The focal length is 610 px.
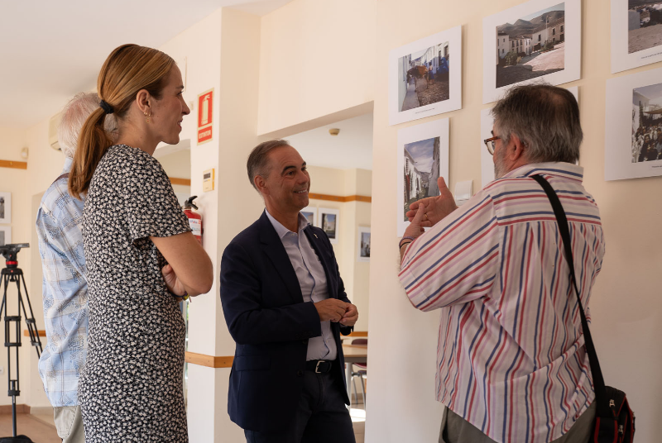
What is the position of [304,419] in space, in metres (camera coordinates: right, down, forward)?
(-0.09, 0.67, 2.07)

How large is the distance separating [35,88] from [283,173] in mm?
4762

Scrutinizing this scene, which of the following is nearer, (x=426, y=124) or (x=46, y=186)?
(x=426, y=124)

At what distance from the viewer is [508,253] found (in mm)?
1360

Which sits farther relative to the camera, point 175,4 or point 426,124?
point 175,4

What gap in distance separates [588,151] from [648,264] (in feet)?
1.27

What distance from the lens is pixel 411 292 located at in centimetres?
146

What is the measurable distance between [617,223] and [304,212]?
7190 millimetres

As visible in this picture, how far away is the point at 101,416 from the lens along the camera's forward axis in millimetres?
1327

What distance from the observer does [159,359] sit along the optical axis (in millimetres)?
1353

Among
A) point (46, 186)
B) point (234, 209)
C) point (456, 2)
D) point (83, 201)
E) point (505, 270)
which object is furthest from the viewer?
point (46, 186)

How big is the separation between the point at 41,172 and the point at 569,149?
7.07 metres

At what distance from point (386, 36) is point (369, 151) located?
5243 millimetres

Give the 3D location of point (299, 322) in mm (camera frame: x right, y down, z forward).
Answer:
(-105, 333, 2014)

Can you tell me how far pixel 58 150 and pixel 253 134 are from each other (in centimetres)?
357

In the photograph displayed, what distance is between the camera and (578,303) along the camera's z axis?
1.37m

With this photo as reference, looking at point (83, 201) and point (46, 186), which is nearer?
point (83, 201)

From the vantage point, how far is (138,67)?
1493mm

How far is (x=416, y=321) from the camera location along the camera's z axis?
96.3 inches

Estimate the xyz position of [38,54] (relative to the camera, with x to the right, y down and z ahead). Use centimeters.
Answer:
(-246, -140, 516)

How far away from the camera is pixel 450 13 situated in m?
2.43

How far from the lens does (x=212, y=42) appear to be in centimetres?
426

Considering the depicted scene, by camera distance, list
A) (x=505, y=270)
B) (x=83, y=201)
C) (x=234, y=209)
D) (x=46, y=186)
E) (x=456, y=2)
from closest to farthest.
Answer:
1. (x=505, y=270)
2. (x=83, y=201)
3. (x=456, y=2)
4. (x=234, y=209)
5. (x=46, y=186)
